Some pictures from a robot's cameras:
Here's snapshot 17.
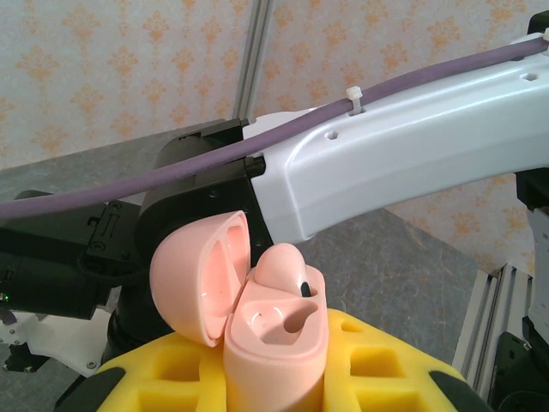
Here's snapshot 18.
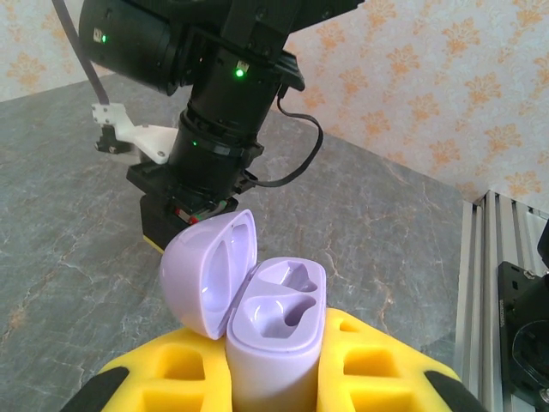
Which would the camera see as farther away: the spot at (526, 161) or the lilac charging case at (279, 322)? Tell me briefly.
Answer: I think the spot at (526, 161).
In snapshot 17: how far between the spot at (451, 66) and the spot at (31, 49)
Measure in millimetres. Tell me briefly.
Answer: 584mm or so.
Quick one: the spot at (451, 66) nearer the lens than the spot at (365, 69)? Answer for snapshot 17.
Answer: yes
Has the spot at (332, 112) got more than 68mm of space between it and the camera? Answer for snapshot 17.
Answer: yes
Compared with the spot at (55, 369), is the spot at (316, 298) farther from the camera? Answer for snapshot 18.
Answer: no
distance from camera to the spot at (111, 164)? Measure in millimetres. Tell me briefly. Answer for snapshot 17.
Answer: The depth is 630mm.
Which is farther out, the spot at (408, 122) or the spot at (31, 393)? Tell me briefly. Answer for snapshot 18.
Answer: It would be the spot at (408, 122).
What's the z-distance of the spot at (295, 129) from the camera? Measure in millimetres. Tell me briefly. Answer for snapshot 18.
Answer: About 658mm from the camera.
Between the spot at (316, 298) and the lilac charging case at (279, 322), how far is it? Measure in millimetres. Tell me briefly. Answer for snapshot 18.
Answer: ~10mm
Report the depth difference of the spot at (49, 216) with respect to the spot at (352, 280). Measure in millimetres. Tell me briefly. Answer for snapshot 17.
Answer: Just about -350mm.
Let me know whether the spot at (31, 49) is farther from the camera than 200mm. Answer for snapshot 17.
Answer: yes
